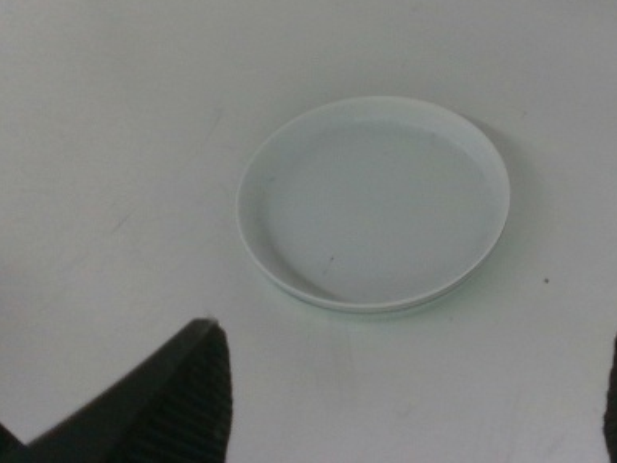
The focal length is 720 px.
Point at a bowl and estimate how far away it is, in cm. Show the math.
Position in the image: (375, 199)
Edges: (236, 205), (508, 205)
Size in the image = 508 - 236 = 272 px
True size ≈ 18.8 cm
Depth = focal length × true size / size in the image = 720 × 18.8 / 272 = 49.8 cm
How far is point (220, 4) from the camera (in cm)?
67.0
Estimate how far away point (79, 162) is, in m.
0.566
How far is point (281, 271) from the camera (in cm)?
48.0
